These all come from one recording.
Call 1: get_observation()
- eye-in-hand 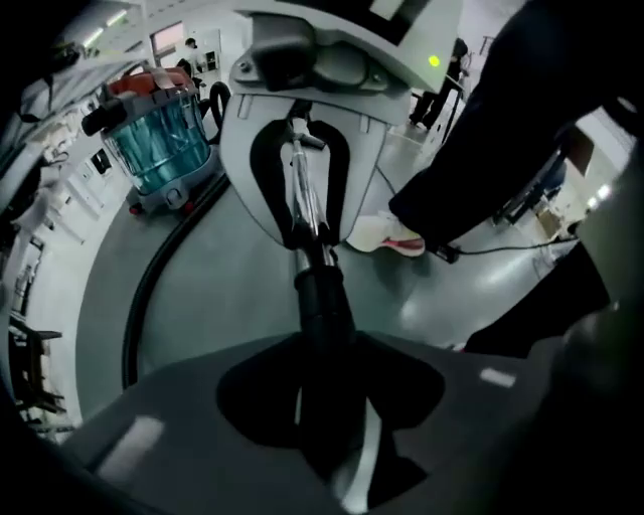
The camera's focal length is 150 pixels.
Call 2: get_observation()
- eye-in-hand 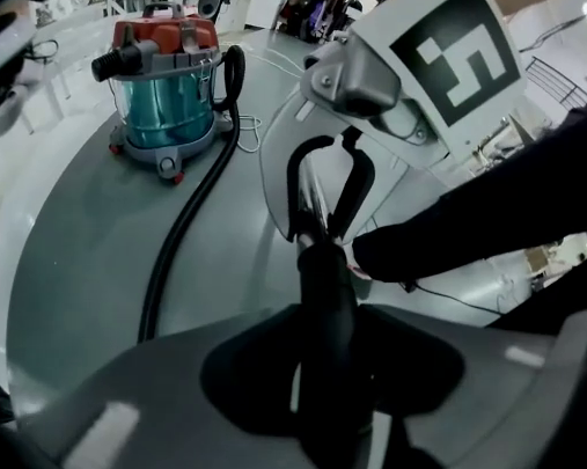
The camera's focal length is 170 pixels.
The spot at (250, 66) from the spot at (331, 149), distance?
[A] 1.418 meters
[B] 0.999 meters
[B]
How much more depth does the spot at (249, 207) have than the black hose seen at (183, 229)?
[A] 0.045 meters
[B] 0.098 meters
[B]
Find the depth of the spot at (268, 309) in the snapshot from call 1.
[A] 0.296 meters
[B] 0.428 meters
[A]
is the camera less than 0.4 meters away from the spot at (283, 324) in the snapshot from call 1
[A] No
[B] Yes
[B]
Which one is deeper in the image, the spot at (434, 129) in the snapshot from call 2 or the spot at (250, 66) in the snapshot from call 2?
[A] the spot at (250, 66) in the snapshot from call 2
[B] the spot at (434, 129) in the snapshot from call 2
[A]
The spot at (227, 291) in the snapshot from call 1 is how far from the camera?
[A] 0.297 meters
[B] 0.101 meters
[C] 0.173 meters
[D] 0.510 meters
[A]
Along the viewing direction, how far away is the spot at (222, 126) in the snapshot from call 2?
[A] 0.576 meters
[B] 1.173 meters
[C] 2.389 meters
[A]
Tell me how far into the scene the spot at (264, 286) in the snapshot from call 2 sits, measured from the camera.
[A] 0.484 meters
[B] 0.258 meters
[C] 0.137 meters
[A]
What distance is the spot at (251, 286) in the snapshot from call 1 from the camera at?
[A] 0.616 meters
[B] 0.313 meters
[B]
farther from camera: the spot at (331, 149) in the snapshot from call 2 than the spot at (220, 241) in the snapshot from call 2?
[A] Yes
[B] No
[A]
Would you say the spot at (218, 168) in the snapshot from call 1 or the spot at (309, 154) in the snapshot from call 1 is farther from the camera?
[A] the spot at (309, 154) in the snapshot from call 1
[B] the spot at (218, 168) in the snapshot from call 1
[A]
